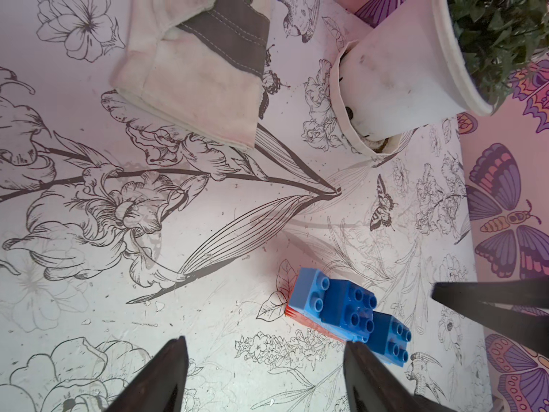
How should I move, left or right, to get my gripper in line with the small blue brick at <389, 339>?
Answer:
right
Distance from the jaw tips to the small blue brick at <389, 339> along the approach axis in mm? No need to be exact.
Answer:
77
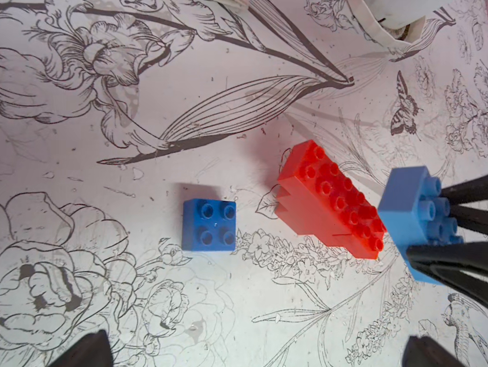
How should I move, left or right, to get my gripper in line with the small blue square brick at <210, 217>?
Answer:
left
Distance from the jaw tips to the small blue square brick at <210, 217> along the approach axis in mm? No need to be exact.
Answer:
106
